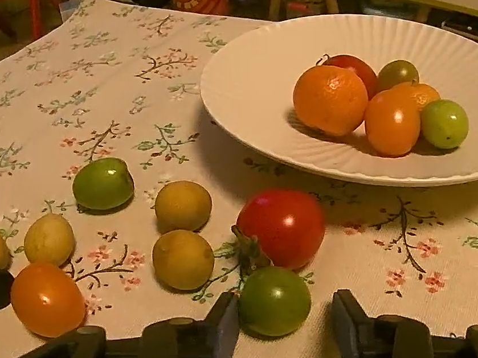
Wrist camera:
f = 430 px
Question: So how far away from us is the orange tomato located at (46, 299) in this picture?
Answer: around 0.150m

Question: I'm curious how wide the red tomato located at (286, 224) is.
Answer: around 0.035m

